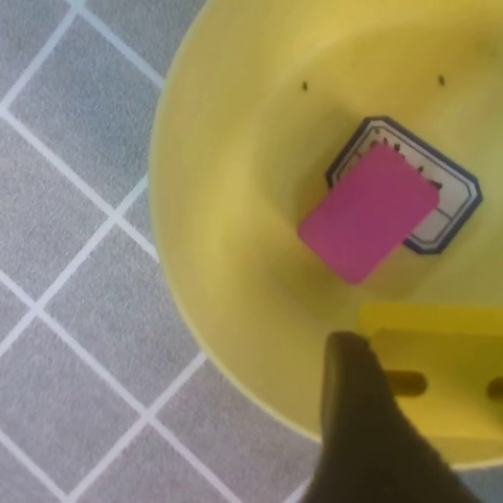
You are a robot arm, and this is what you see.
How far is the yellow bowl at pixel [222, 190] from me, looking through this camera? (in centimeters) ~17.1 centimeters
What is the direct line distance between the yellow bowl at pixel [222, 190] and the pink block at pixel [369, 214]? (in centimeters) ~3.9 centimeters
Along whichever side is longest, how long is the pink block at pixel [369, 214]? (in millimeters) ~33 millimeters
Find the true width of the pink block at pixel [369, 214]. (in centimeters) ~2.2 centimeters
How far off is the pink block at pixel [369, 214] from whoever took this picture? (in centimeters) ~16.5 centimeters
